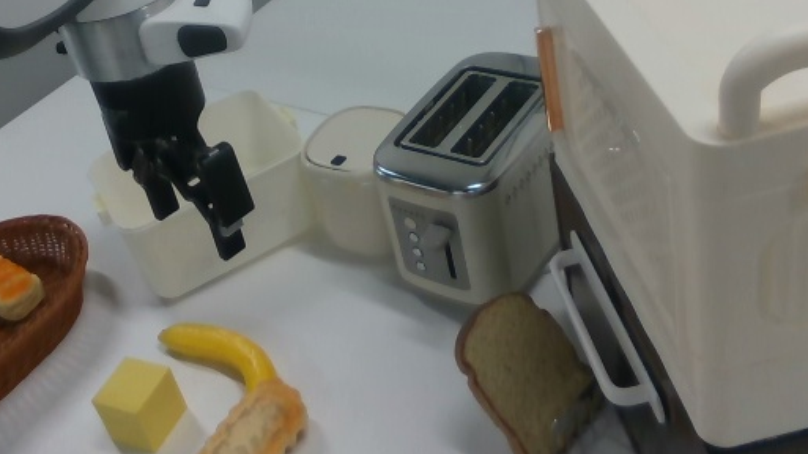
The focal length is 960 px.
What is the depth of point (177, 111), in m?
0.679
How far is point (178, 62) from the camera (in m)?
0.682
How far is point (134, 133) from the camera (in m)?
0.679
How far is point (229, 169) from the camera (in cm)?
68.4
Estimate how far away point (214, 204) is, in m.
0.688
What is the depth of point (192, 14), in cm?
64.0
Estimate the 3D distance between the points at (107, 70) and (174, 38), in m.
0.050
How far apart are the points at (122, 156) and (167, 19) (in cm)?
18.7
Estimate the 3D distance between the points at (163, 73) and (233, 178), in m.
0.091
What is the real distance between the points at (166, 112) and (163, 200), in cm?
14.3
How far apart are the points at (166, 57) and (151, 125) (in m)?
0.056
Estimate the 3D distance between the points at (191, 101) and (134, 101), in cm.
4.2
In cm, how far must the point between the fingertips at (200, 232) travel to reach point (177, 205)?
4.5
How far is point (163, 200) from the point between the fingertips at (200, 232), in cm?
4.7
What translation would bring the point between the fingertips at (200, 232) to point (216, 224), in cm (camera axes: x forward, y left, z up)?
-6.5, -2.1, 1.4
